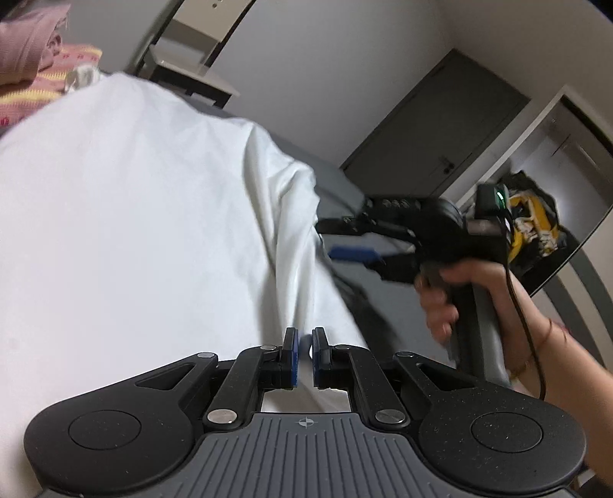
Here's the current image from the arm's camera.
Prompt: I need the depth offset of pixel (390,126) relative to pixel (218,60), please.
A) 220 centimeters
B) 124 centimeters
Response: B)

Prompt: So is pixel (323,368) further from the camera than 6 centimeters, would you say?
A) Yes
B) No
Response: A)

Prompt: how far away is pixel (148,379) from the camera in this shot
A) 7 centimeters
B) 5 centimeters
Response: A)

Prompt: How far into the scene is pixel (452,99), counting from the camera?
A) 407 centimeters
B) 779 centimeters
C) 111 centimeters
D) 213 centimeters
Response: D)

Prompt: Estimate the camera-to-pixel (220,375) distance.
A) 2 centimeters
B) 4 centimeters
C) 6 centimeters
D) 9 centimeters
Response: D)

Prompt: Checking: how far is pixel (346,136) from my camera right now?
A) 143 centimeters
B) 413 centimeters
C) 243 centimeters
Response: C)

